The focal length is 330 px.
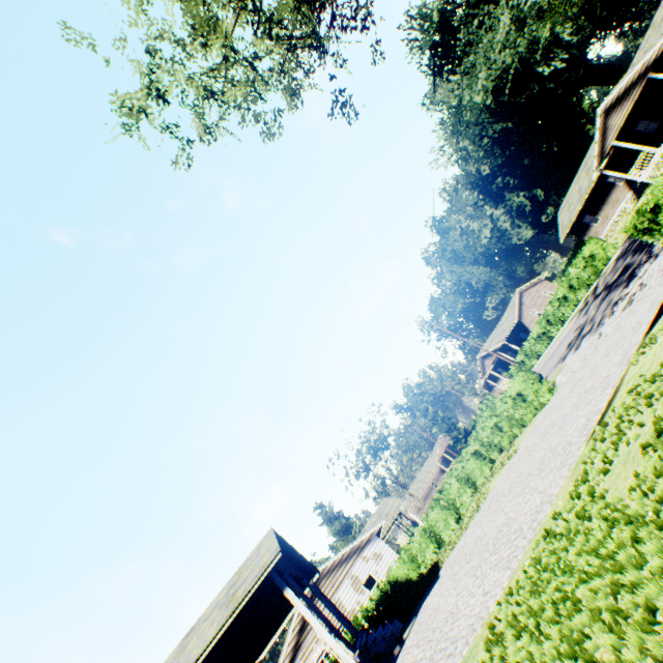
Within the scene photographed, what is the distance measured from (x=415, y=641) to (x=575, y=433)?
7.14m

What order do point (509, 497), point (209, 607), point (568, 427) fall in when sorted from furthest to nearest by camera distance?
point (209, 607) > point (509, 497) > point (568, 427)

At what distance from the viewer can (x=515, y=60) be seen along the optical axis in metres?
40.5

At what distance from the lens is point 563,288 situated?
3078cm

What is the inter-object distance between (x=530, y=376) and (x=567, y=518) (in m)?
16.3

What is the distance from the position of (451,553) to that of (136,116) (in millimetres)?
20778

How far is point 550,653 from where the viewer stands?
98.6 inches

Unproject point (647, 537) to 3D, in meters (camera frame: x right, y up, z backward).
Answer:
(2.30, -1.49, -2.41)

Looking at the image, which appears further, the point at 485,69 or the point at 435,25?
the point at 435,25

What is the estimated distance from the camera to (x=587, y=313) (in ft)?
74.6

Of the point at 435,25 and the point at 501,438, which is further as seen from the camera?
the point at 435,25

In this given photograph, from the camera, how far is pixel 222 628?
31.4 ft

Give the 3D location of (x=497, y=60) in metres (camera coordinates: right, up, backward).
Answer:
(21.57, 35.14, -43.00)

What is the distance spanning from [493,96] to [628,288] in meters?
41.3

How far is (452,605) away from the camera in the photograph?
8102 mm

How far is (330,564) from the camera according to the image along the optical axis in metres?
24.0

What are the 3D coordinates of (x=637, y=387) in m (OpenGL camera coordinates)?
(4.96, -0.92, -5.38)

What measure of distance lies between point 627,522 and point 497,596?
422 centimetres

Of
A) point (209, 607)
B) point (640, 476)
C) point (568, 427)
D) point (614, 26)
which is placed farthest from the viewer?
point (614, 26)

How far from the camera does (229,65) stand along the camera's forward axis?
389 inches

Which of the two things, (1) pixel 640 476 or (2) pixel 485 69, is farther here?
(2) pixel 485 69

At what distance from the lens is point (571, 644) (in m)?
2.32

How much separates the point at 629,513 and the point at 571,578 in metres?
0.81
